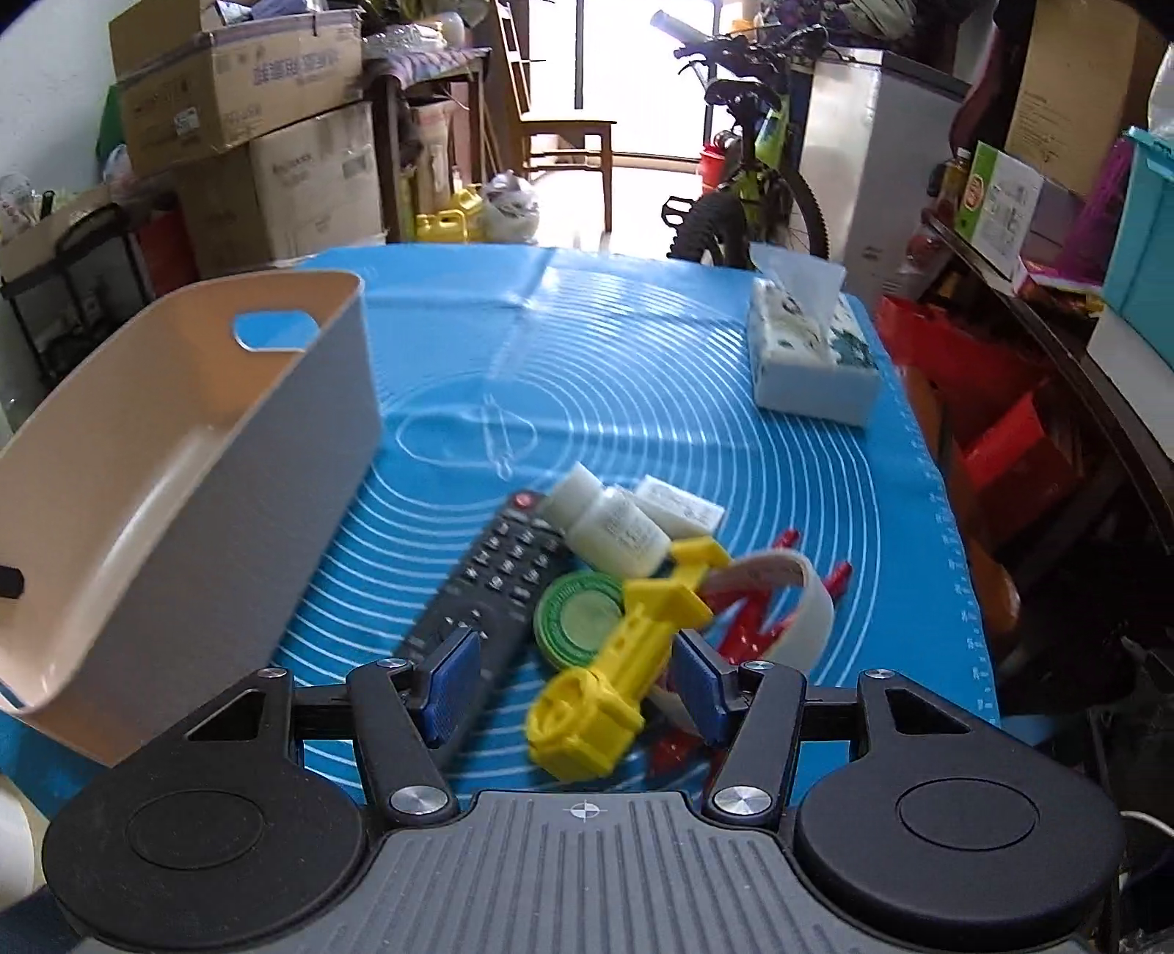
Input: How wide is the white bottle at (x=601, y=521), so I know how far to open the claw, in cm? Digits only.
Output: 3.8
Input: From end to end, how long is the white bottle at (x=601, y=521), in cm? Digits only.
Output: 6.0
Input: Who is nearer to the camera, the tissue box at (x=833, y=382) or the black remote at (x=519, y=555)?
Output: black remote
